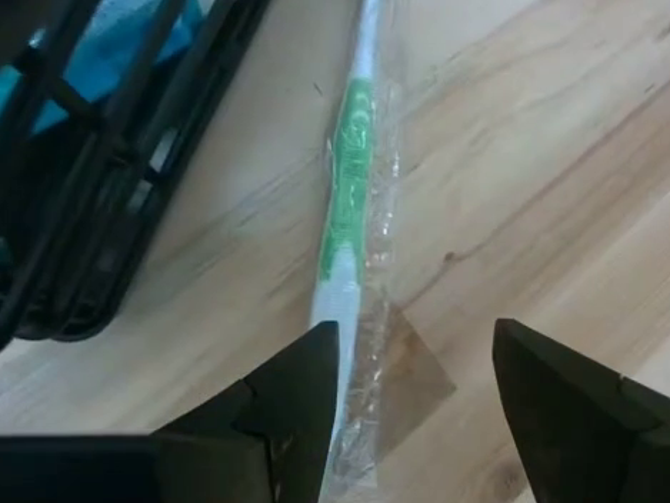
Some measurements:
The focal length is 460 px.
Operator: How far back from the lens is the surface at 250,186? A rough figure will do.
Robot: 141 mm
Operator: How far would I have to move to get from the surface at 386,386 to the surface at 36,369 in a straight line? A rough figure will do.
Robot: 96 mm
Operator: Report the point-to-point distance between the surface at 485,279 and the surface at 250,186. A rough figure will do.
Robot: 82 mm
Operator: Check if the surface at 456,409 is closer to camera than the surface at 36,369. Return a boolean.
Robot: False
